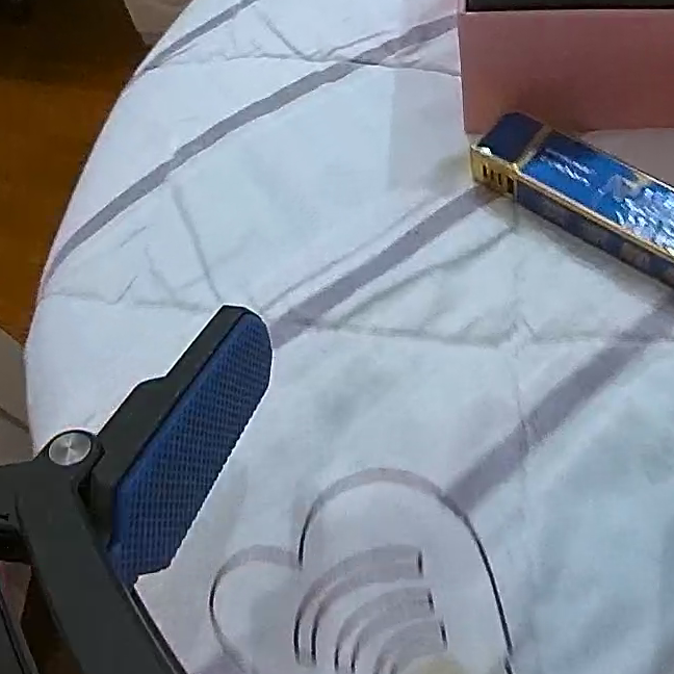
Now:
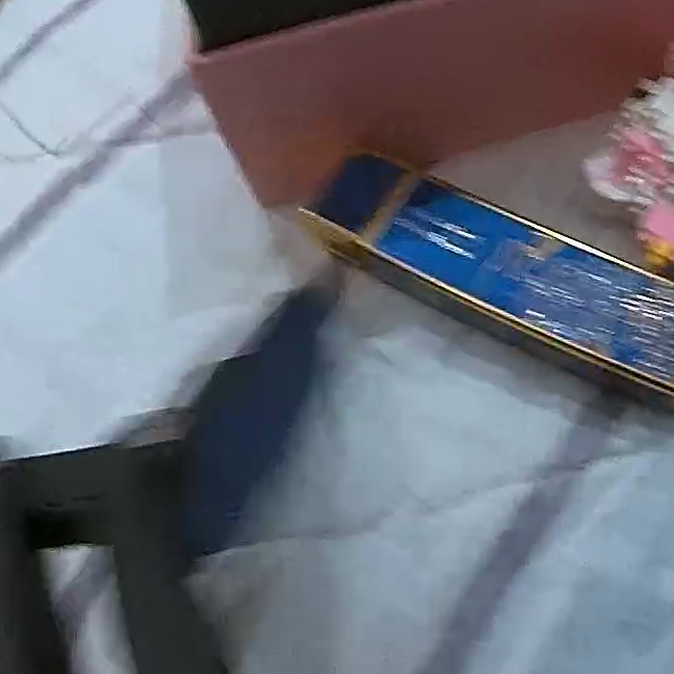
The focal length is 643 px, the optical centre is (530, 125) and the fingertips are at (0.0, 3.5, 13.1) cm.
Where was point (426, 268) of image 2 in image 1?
[555, 186]
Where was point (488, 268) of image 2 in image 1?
[599, 192]
